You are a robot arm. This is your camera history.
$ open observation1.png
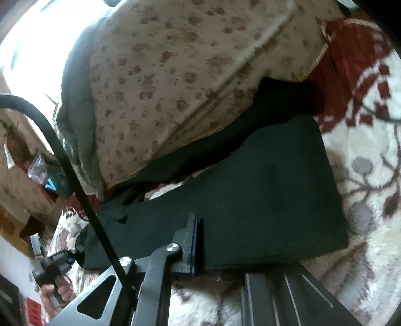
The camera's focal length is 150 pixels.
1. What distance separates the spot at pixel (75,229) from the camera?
about 49.8 cm
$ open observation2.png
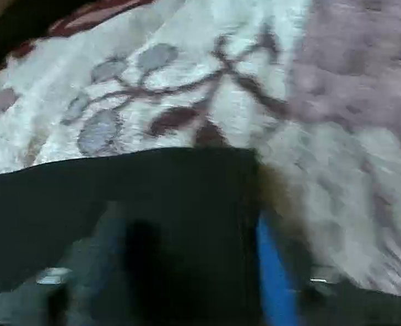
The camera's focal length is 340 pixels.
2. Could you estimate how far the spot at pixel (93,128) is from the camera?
about 17.5 cm
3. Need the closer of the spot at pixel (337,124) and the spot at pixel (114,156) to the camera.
the spot at pixel (337,124)
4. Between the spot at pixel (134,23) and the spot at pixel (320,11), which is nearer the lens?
the spot at pixel (320,11)
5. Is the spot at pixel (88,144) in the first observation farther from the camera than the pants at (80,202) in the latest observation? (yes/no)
yes
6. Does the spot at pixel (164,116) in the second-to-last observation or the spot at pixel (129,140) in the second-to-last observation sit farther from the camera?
the spot at pixel (129,140) in the second-to-last observation
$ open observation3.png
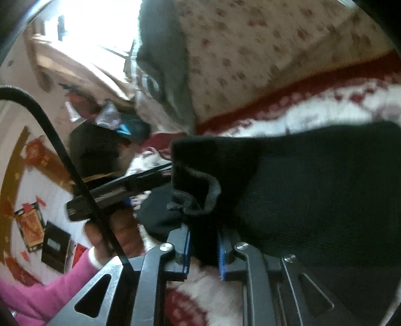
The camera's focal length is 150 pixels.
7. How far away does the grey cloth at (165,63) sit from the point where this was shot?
about 43.4 cm
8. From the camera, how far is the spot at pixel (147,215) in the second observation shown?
about 12.2 cm
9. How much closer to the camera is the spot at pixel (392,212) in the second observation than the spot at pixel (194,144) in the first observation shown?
16.3 cm
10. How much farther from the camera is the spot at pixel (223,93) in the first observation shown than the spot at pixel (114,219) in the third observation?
9.8 cm
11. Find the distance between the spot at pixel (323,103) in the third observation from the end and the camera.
about 16.0 cm
